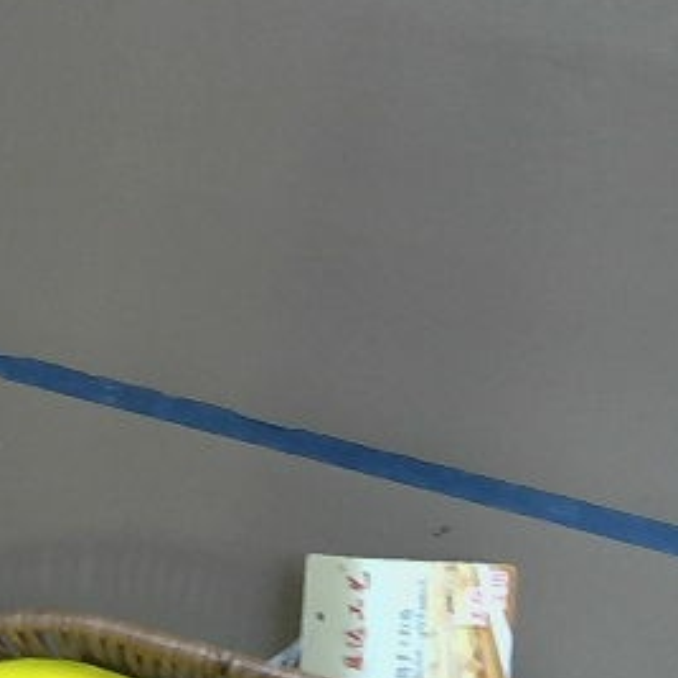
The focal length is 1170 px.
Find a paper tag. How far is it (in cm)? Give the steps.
Location: (384, 620)
Edges: (304, 618), (514, 626)
Apparent size = √((514 − 304)² + (626 − 618)²) = 210 px
Physical size ≈ 7.3 cm
Depth = focal length × physical size ÷ apparent size = 1170 × 7.3 ÷ 210 = 40.7 cm
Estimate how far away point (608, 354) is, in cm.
40.8
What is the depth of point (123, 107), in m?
0.43
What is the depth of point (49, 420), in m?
0.43
